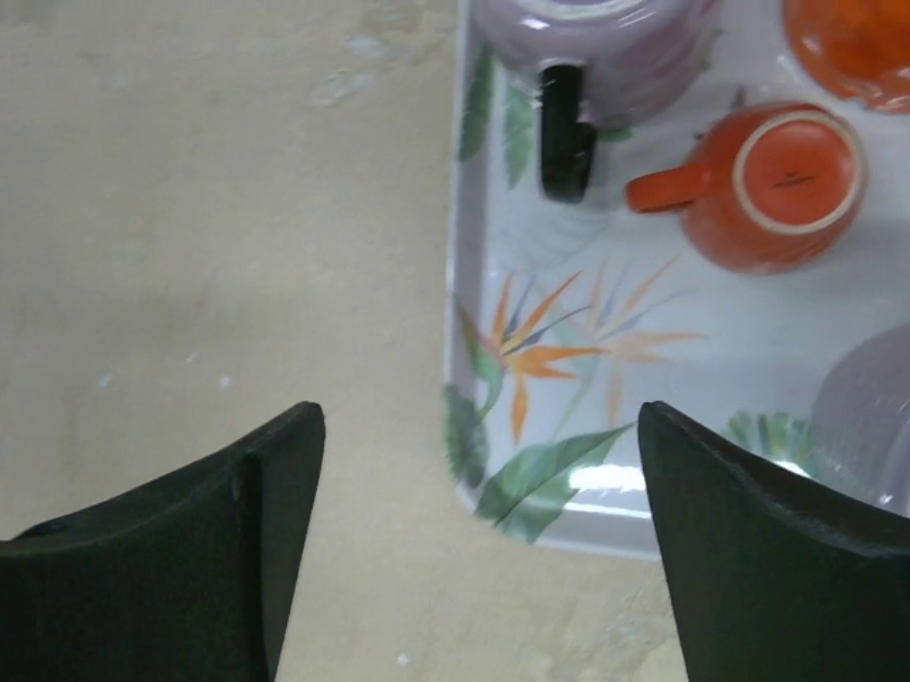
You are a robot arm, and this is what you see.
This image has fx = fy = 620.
### If this picture were projected onto a screen, which side would the mug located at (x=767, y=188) be on for the audience in front: right or left?
A) right
B) left
A

### Should I tell a person facing the camera to turn to their left from the handle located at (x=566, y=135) to find the mug?
A) yes
B) no
A

